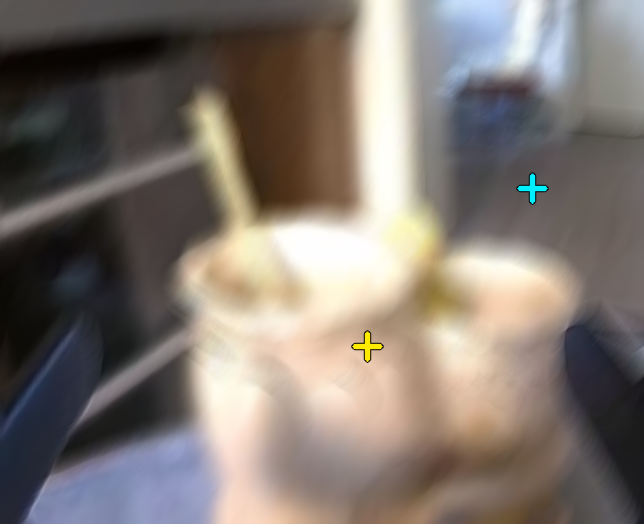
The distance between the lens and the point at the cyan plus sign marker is 243.8 cm.
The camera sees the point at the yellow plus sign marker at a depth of 19.0 cm.
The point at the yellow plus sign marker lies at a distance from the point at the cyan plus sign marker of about 245.4 cm.
